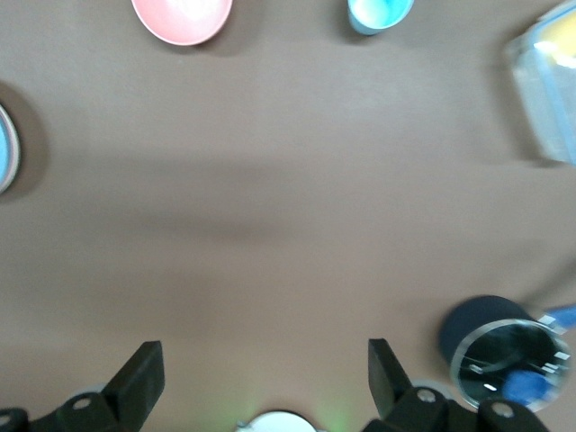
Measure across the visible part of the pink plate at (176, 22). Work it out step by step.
True size ≈ 10.9 cm
Opposite edges: (142, 22), (224, 22)
Size in pixels = 224 - 142 = 82 px
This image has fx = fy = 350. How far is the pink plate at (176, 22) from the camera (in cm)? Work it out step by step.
Depth = focal length * true size / size in pixels = 350 * 10.9 / 82 = 46.5 cm
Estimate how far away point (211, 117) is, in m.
0.54
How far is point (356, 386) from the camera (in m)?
0.65
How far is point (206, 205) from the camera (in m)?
0.57
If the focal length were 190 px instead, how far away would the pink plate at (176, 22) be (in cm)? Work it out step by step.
Depth = focal length * true size / size in pixels = 190 * 10.9 / 82 = 25.3 cm
